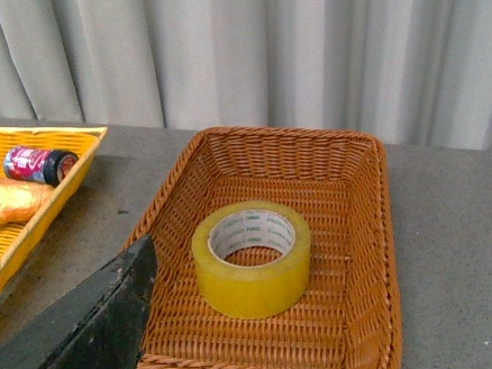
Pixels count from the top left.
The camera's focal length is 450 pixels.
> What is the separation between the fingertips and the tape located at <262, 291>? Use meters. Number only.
0.303
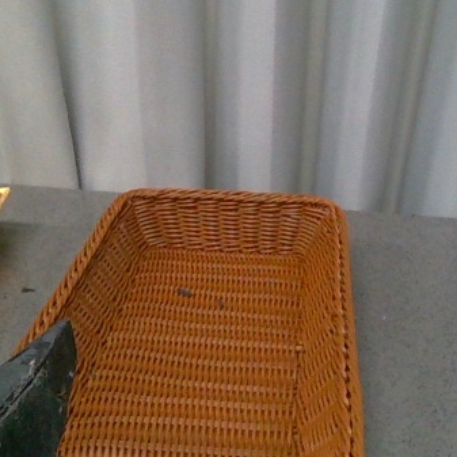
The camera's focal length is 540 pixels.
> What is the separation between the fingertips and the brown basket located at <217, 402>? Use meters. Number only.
0.338
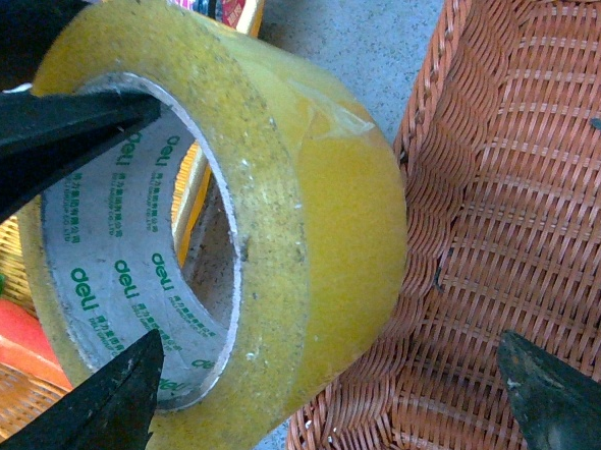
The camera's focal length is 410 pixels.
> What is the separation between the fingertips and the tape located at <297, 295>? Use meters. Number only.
0.030
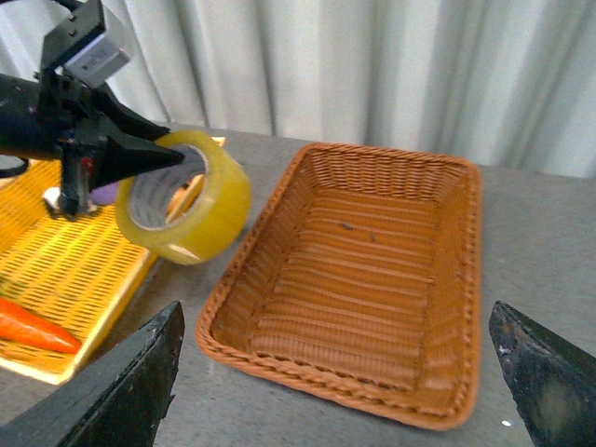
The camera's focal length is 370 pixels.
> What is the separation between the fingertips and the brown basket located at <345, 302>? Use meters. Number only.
0.316
